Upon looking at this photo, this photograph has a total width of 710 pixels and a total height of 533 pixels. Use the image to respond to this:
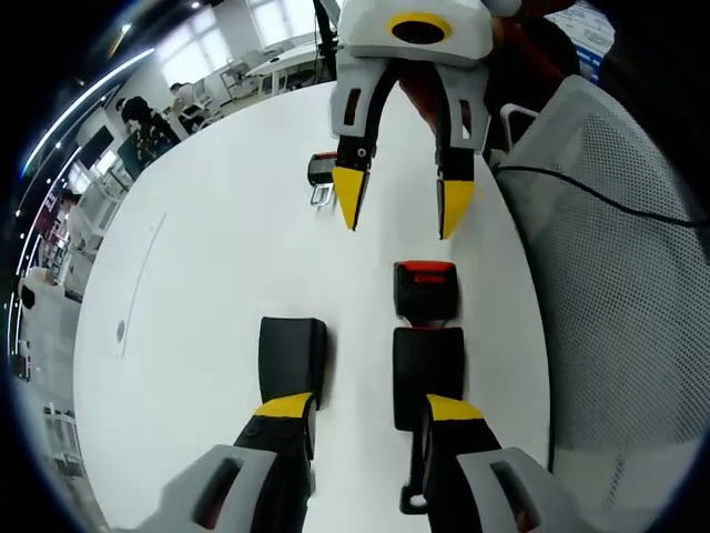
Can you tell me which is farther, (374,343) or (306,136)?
(306,136)

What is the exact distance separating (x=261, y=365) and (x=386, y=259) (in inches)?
5.61

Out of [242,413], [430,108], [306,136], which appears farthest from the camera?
[306,136]

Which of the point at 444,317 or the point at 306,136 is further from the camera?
the point at 306,136

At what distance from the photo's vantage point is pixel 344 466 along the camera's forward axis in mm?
145

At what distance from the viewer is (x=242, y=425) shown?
16.4 cm

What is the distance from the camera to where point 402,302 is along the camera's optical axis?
180 millimetres

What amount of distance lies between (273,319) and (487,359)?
0.177 m

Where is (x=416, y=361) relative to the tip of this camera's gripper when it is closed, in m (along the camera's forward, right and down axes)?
(0.036, 0.032, -0.003)

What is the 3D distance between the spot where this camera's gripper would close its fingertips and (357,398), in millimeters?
63

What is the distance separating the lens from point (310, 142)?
12.06 inches

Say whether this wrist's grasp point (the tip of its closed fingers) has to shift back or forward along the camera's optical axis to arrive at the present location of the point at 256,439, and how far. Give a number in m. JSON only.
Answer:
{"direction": "back", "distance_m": 0.054}

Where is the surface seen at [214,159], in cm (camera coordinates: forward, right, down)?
(34.5, -29.3, -23.7)

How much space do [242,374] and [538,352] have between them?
269mm

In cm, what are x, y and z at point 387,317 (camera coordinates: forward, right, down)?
(19.1, 1.9, 3.0)

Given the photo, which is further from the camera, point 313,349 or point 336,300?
point 336,300

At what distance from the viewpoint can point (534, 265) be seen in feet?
0.634

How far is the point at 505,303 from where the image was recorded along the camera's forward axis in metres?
0.181

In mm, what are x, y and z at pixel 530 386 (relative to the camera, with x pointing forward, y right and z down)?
(149, 142, 91)

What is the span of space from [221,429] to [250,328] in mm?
111

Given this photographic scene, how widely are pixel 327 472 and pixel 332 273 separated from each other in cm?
17.7

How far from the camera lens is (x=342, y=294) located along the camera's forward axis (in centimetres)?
20.4

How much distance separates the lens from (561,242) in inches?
6.26

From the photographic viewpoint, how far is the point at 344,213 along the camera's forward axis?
0.535 ft

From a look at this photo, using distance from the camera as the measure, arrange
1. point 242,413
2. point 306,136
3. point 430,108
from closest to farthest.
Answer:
point 430,108 < point 242,413 < point 306,136

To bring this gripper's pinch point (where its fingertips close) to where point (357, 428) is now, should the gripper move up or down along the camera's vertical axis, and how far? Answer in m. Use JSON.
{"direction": "down", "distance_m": 0.057}
